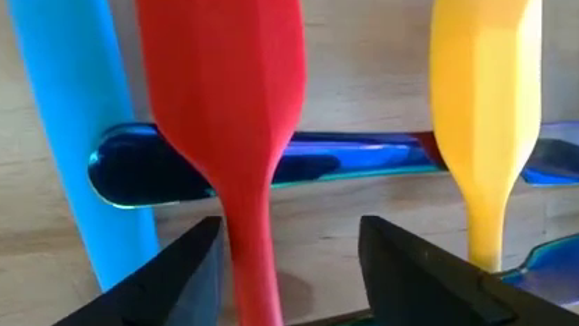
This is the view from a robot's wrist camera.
In camera coordinates, the point at (313, 36) has a depth of 139 mm.
The camera depth at the point at (215, 57) is 104 mm.
The z-distance from the camera to the point at (244, 63) is 106 mm.
As the crow flies, the point at (291, 237) to the point at (215, 57) is 64 mm.
The camera is separated from the point at (511, 48) by 130 mm.
